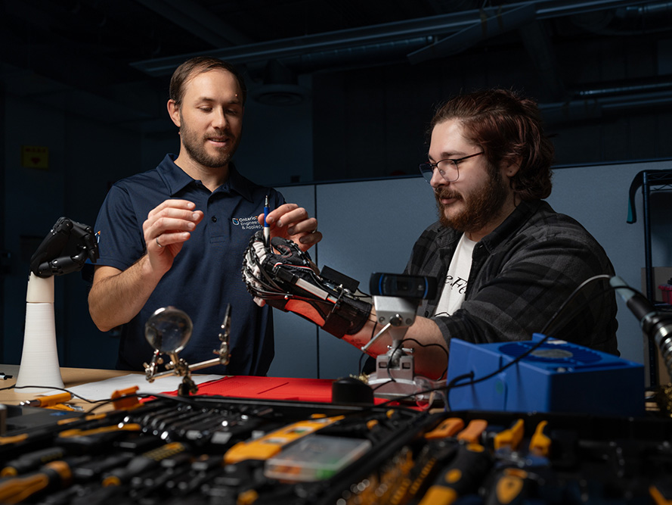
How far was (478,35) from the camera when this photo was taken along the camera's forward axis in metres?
3.23

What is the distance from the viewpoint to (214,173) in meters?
1.72

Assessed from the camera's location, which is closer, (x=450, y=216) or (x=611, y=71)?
(x=450, y=216)

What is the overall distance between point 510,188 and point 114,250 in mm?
1078

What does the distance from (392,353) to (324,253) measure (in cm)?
220

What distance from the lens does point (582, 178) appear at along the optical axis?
8.99 ft

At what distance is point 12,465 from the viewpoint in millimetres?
540

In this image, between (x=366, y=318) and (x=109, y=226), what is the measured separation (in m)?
0.87

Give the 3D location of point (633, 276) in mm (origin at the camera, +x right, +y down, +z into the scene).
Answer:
(1399, 114, 2661)

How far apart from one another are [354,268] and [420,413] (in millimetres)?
2404

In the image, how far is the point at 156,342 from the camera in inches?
36.3

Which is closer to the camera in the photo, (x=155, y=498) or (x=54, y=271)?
(x=155, y=498)

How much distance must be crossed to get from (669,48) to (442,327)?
14.1 ft

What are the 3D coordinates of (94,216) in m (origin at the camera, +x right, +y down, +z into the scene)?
(-2.04, -0.30, 4.67)

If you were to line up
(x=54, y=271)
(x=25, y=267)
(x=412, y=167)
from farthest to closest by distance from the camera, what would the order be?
(x=412, y=167)
(x=25, y=267)
(x=54, y=271)

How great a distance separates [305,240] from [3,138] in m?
3.46

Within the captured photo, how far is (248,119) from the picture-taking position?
17.3 ft

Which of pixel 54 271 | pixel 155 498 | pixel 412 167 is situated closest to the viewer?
pixel 155 498

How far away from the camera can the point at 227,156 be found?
5.43 ft

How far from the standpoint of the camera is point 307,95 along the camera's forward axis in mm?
4816

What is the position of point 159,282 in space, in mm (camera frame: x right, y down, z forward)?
(-490, 82, 1535)

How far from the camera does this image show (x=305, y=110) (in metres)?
5.17

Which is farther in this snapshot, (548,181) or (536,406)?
(548,181)
